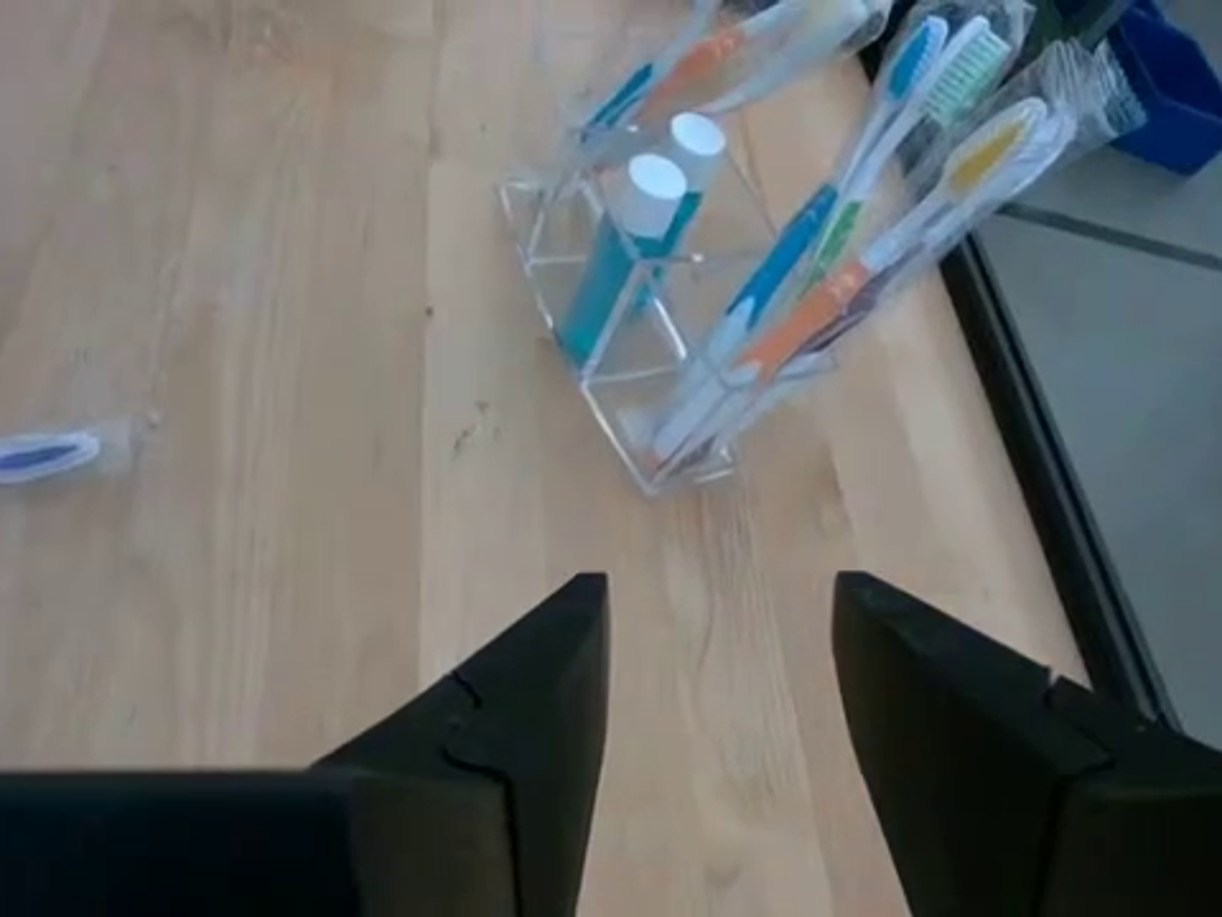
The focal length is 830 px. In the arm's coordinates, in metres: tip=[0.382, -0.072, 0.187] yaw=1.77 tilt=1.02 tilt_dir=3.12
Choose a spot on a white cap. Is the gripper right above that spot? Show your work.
White cap: at (650, 187)
Going straight down, the gripper lands at: (475, 859)
Error right in the picture ≈ 0.020 m
Error up in the picture ≈ 0.200 m
Picture right, in the arm's axes = (cos(yaw), sin(yaw)) = (cos(1.77), sin(1.77)) = (-0.198, 0.980)
Picture up, in the arm's axes = (-sin(yaw), cos(yaw)) = (-0.980, -0.198)
Move = error right × picture right + error up × picture up = 0.020 × (-0.198, 0.980) + 0.200 × (-0.980, -0.198) = (-0.200, -0.020) m
Target = tip + move = (0.382, -0.072) + (-0.200, -0.020) = (0.182, -0.092) m
Length of the move = √((-0.200)² + (-0.020)²) = 0.201 m
Lined up (within 0.02 m)? 0.201 ≥ 0.02, so no
